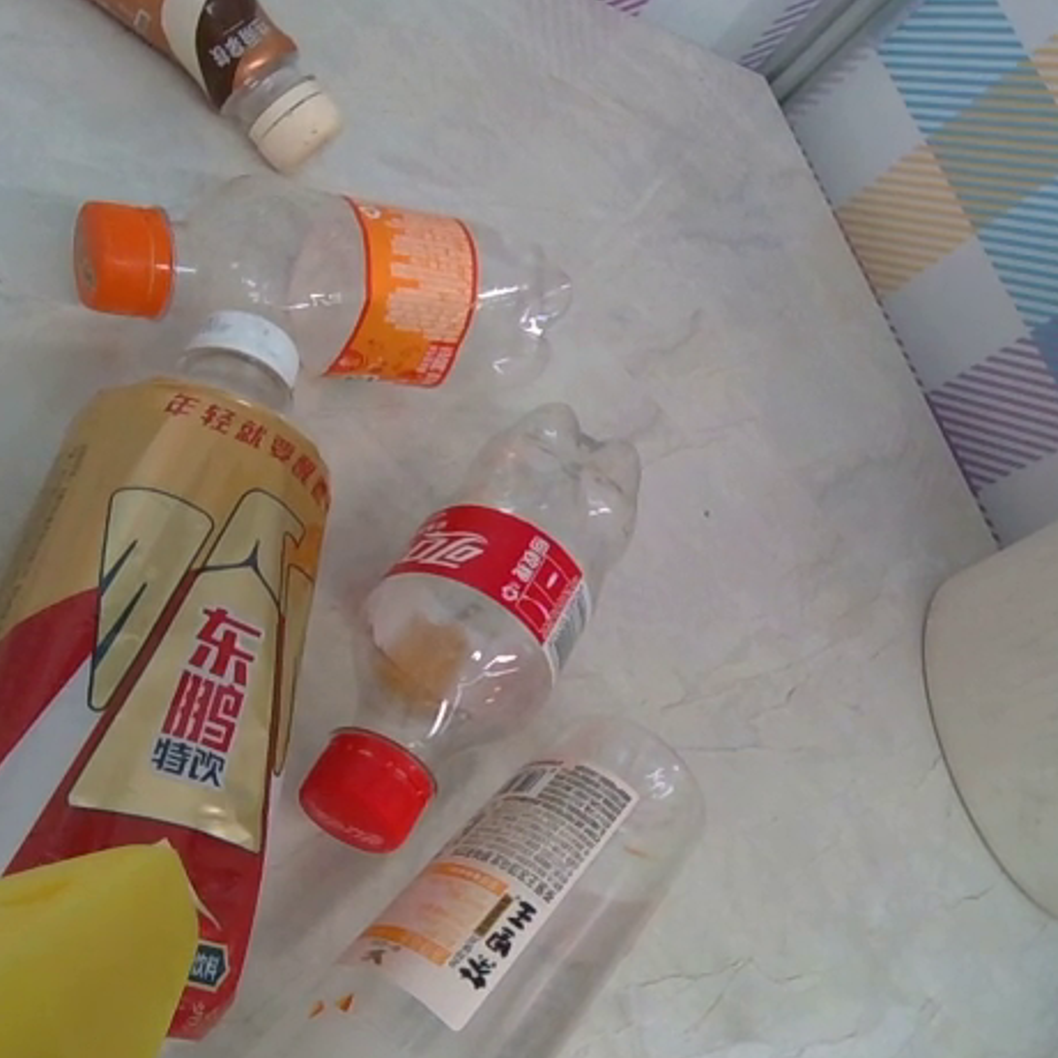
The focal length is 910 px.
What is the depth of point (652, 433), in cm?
43.0
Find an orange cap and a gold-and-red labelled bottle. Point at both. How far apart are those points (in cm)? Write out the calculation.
Orange cap: at (125, 240), depth ≈ 24.1 cm
Gold-and-red labelled bottle: at (109, 709), depth ≈ 17.0 cm
Offset across the image ≈ 12.0 cm
Depth offset = 24.1 − 17.0 = 7.1 cm
Distance = √(offset across the image² + depth offset²) = √(12.0² + 7.1²) = 13.9 cm
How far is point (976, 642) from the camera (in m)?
0.487
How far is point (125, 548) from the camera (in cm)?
18.5
